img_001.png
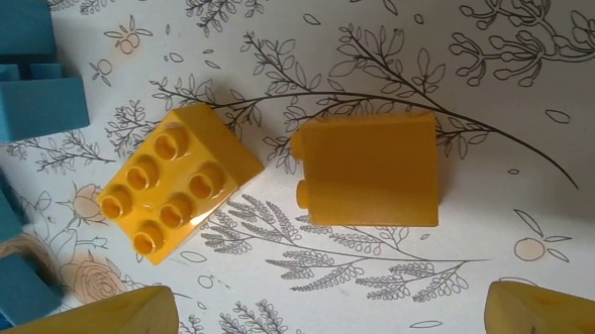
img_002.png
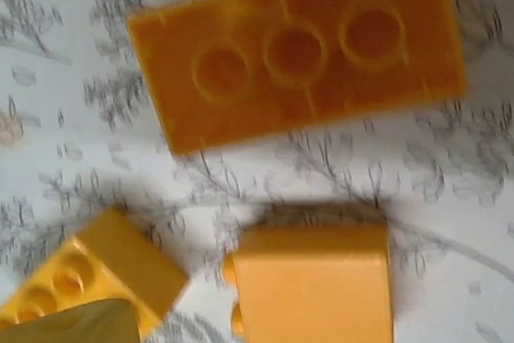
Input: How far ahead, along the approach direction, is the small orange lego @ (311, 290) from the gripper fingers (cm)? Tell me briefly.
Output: 2.4 centimeters or so.
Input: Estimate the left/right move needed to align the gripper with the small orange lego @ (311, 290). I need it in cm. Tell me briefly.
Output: From here, 0.4 centimeters left.
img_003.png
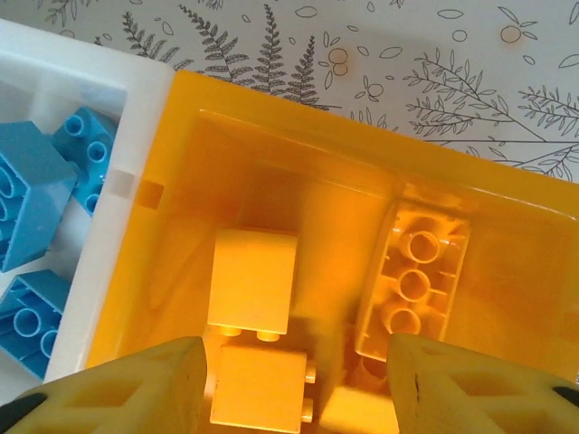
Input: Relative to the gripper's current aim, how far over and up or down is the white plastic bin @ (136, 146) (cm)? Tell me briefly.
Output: Shift it 4.3 centimeters left and 4.9 centimeters up.
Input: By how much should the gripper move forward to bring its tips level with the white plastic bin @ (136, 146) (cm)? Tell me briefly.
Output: About 2.5 centimeters.
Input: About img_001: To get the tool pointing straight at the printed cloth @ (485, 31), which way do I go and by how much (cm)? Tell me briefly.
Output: That's 4.4 centimeters right and 5.6 centimeters up.
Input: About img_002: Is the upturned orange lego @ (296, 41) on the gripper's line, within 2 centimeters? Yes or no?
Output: no
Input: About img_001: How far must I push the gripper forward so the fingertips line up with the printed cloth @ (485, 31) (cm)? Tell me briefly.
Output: Looks like 4.4 centimeters.
